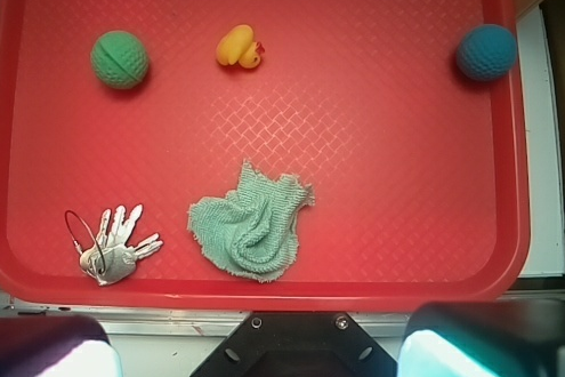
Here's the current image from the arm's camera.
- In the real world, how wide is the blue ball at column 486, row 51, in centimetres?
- Looks like 4.2 centimetres.
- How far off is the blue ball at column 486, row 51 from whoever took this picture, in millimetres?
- It's about 256 millimetres away.
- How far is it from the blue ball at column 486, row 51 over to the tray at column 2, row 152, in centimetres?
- The distance is about 36.5 centimetres.
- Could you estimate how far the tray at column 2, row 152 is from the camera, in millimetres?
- I'd say 281 millimetres.
